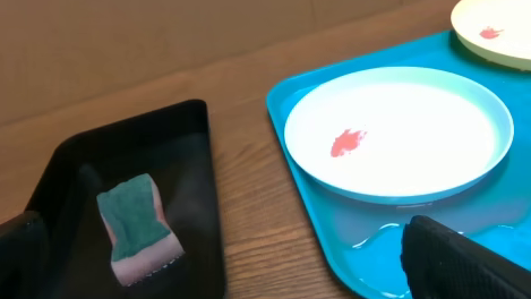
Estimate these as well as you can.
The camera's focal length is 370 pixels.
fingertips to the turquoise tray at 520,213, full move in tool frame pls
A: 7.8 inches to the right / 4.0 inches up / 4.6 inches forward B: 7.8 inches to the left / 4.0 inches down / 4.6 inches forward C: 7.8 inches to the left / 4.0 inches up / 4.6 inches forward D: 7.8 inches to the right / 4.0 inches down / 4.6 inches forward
D

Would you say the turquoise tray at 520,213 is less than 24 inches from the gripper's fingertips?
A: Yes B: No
A

